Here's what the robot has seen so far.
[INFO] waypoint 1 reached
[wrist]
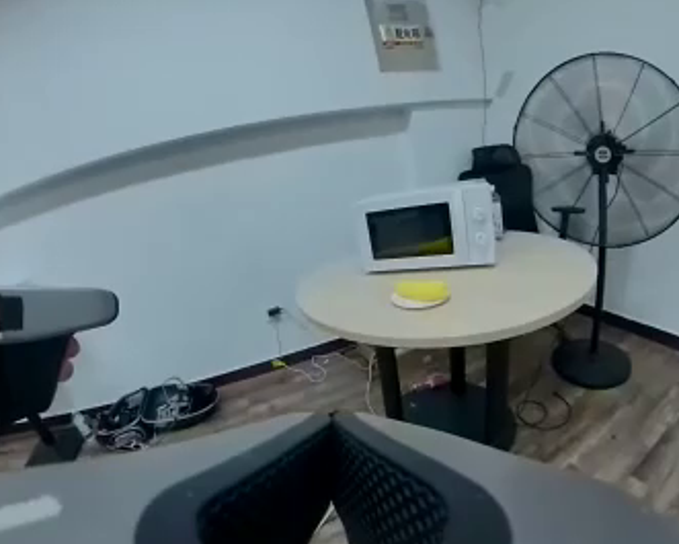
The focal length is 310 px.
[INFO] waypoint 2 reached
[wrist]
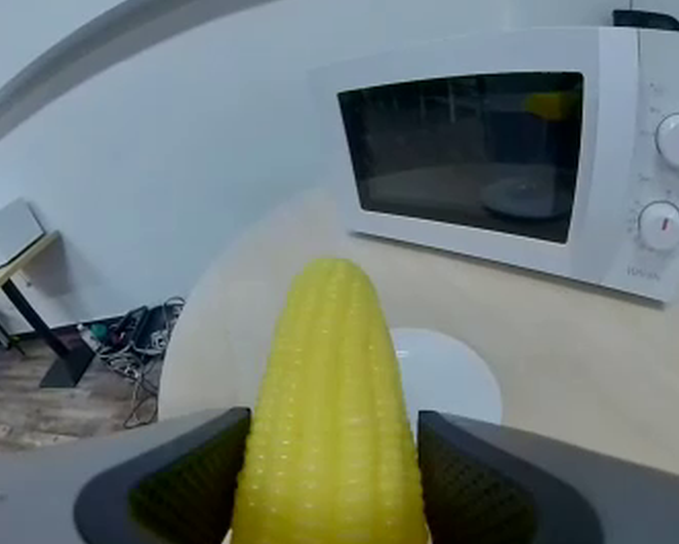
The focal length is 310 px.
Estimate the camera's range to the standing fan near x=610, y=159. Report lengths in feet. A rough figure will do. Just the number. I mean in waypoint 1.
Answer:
3
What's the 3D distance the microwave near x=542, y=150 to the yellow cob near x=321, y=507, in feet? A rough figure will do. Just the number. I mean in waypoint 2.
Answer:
1
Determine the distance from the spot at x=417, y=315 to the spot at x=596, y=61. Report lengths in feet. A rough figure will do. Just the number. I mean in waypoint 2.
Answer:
1
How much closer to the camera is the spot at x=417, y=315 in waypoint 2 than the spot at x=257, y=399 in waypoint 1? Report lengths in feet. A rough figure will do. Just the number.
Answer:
4
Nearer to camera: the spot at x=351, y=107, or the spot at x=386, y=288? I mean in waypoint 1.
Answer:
spot at x=386, y=288
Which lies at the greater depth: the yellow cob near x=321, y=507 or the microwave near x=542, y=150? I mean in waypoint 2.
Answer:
microwave
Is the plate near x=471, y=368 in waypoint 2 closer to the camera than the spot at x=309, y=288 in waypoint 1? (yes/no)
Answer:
yes
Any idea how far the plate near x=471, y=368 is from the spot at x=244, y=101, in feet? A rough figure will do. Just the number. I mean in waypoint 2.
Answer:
4
